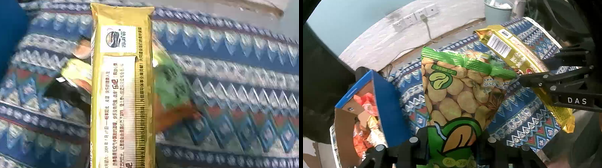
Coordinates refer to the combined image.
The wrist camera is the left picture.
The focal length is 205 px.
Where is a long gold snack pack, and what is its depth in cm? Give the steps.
Pixel: (122, 138)
Endpoints: (90, 160), (154, 160)
Size in the image = 154 - 90 = 64 px
Physical size ≈ 3.0 cm
Distance = focal length · physical size / size in the image = 205 · 3.0 / 64 = 9.6 cm
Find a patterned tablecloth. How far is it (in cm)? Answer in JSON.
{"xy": [245, 91], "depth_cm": 25.7}
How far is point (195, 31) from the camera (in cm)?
28.7
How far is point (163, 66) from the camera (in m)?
0.226
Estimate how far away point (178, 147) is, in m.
0.250
